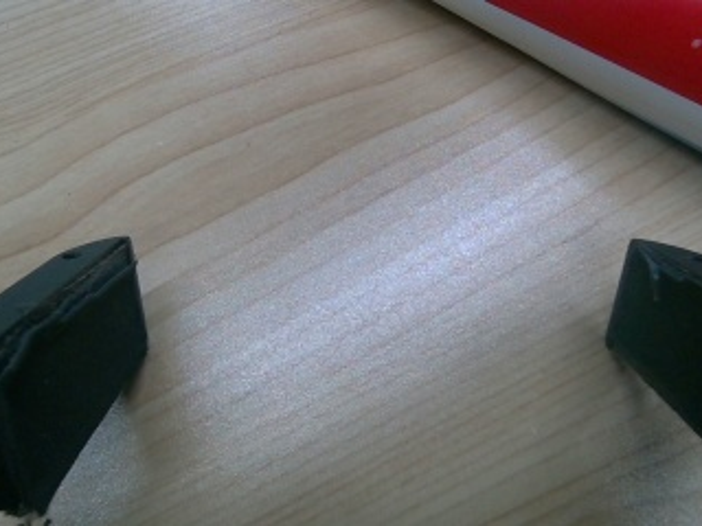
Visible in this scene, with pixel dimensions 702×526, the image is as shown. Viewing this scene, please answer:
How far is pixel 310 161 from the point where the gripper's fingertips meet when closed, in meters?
0.032

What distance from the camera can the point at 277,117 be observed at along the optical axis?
119 millimetres

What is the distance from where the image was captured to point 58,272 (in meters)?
0.069

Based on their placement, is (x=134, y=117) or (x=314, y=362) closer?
(x=314, y=362)

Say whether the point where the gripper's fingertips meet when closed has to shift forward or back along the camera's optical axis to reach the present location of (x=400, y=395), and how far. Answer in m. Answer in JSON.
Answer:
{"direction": "back", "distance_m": 0.017}

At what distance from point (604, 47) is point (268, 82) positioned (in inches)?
3.16

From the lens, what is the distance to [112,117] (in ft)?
0.385

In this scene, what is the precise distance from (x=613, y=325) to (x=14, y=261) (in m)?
0.127

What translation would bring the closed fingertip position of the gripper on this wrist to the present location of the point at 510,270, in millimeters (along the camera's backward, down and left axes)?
(6, 0, -26)

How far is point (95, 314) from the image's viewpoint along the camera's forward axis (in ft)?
0.230

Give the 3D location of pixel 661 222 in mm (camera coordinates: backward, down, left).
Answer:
(-112, -10, -73)

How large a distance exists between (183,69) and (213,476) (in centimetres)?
9.9

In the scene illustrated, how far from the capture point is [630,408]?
0.095 meters

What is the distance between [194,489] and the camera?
0.087 m

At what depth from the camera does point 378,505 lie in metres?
0.087

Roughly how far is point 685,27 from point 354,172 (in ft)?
0.247

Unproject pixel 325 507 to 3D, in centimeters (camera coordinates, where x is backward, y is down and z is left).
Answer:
(-8.7, 4.5, 0.5)

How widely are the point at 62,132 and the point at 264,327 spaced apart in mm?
71

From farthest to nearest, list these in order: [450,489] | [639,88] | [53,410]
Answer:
[639,88], [450,489], [53,410]

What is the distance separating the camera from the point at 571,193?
0.373 feet

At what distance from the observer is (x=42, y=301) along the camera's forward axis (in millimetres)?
61

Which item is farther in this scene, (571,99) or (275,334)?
(571,99)

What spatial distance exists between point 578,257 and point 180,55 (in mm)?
112

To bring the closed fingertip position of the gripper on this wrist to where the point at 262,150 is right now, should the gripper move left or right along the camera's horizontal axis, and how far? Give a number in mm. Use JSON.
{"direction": "left", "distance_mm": 30}

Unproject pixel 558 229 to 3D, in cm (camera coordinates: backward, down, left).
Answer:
(-11.0, -0.8, -4.8)

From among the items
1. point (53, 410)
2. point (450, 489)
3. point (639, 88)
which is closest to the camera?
point (53, 410)
